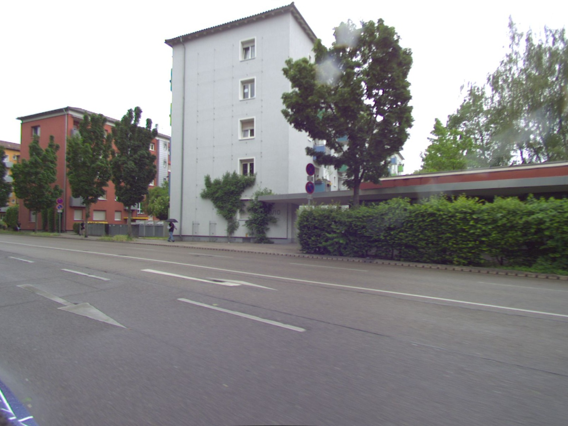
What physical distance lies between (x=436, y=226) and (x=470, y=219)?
1125 millimetres

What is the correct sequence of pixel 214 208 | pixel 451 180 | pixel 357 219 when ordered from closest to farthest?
1. pixel 357 219
2. pixel 451 180
3. pixel 214 208

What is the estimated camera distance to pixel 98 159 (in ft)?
108

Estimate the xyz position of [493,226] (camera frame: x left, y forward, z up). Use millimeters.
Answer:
(-6793, 11598, -419)

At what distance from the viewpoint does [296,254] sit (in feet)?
55.7

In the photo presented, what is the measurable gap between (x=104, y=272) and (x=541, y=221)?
42.5 feet

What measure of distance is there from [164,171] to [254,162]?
38.0 m

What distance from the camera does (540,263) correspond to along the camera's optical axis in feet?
36.2

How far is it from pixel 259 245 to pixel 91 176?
62.0 ft

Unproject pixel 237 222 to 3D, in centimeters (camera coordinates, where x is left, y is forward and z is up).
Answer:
(327, 2485, -64)

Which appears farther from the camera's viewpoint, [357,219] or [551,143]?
[551,143]

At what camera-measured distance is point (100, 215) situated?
158 feet

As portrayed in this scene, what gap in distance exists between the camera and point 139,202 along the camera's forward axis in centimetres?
2785

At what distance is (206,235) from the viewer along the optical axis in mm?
25988

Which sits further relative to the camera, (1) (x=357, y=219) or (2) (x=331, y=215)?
(2) (x=331, y=215)

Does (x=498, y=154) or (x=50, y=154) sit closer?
(x=498, y=154)

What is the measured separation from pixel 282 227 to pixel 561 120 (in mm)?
25606

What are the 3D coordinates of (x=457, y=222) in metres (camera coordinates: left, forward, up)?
(-5.92, 12.24, -0.30)

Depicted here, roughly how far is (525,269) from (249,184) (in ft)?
55.4

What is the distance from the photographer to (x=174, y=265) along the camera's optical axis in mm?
11301

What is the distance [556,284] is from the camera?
351 inches

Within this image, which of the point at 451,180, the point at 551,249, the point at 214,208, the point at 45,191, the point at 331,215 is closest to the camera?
the point at 551,249

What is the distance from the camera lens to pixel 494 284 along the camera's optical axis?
8.45m
